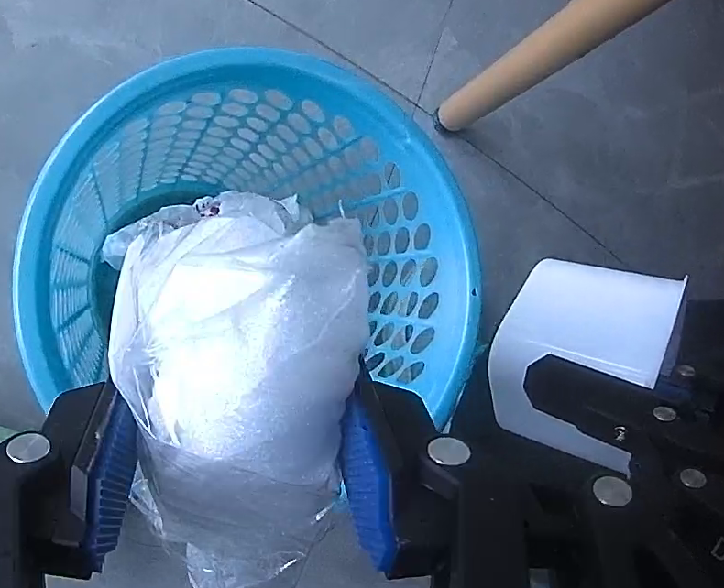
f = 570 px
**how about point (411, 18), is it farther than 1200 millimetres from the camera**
No.

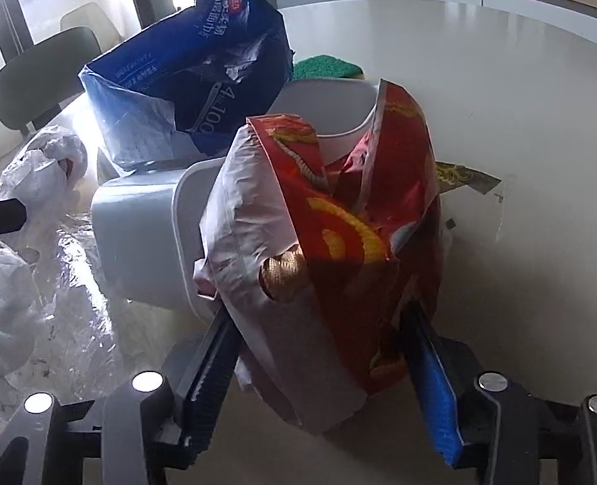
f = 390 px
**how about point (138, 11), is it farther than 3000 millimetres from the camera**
No.

